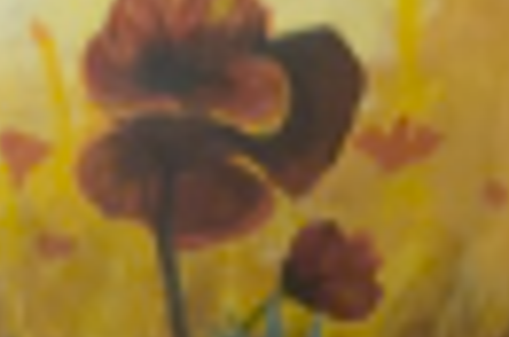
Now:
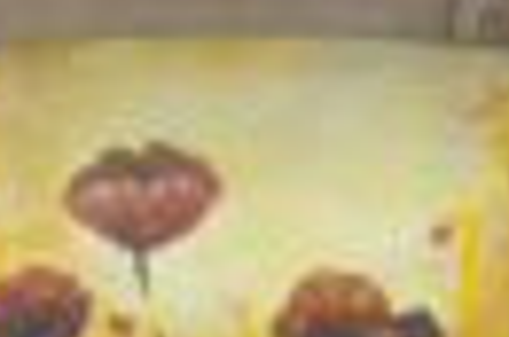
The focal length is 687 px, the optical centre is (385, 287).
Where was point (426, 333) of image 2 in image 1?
[334, 68]
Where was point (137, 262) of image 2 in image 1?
out of view
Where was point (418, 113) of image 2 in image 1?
out of view
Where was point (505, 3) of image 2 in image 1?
out of view
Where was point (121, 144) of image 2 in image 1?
out of view
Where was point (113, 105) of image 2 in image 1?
out of view
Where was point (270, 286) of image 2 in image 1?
out of view
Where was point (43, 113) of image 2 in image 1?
out of view
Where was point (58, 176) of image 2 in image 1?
out of view
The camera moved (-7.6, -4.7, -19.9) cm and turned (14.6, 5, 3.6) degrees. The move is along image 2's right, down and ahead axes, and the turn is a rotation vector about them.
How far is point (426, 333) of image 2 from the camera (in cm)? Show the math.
Same point in image 1: (334, 68)
Lens distortion: too large to triangulate
Estimated depth ~ 47.6 cm
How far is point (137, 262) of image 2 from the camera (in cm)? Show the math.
Same point in image 1: out of view, so can't triangulate
Estimated depth ~ 44.0 cm
